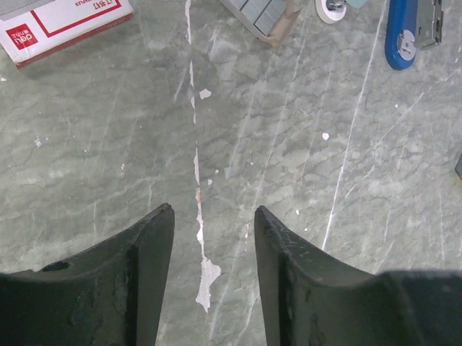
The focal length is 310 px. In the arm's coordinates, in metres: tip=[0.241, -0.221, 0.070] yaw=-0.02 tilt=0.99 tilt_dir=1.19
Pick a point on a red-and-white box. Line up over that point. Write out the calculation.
Red-and-white box: pixel (36, 27)
Going straight down, the gripper lands at: (171, 201)
Offset right in the image ≈ -0.078 m
Offset up in the image ≈ 0.090 m
Image right, in the arm's axes = (cos(yaw), sin(yaw)) = (cos(-0.02), sin(-0.02)) = (1.000, -0.020)
Image up, in the arm's axes = (-sin(yaw), cos(yaw)) = (0.020, 1.000)
Move = offset right · image right + offset up · image up = -0.078 · (1.000, -0.020) + 0.090 · (0.020, 1.000) = (-0.076, 0.092) m
Goal = tip + move = (0.241, -0.221) + (-0.076, 0.092) = (0.165, -0.129) m
Length of the move = √((-0.076)² + 0.092²) = 0.119 m
Lined up already (within 0.02 m)? 0.119 ≥ 0.02, so no
